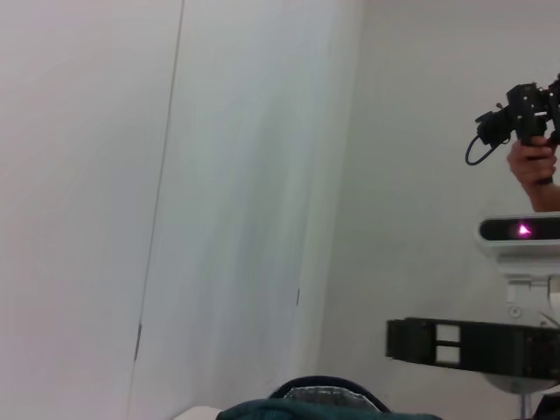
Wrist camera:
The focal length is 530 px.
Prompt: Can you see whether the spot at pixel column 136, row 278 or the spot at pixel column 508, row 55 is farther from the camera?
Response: spot at pixel column 508, row 55

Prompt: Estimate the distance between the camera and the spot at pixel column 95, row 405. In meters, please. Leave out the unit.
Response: 0.57

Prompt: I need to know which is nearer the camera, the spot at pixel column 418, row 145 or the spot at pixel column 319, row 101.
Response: spot at pixel column 319, row 101

